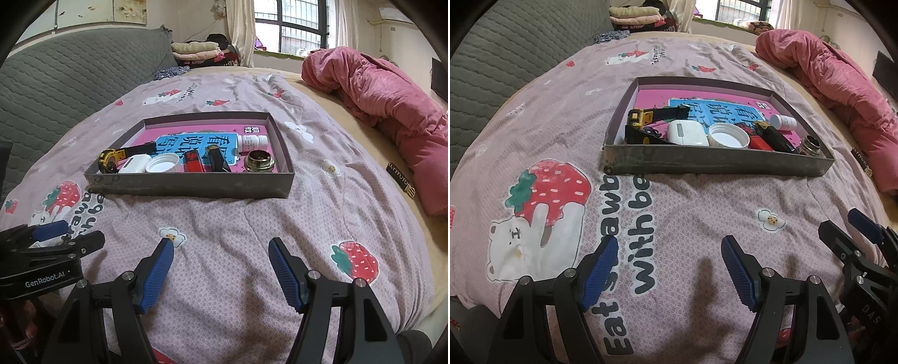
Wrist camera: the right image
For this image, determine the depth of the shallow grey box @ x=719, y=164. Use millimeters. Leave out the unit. 172
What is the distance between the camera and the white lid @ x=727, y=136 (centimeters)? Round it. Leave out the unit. 20
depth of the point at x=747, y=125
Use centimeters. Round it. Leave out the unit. 24
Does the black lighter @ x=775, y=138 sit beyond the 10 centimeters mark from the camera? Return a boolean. true
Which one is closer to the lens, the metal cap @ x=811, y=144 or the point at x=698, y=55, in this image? metal cap @ x=811, y=144
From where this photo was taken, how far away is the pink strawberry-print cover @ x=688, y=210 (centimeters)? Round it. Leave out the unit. 16
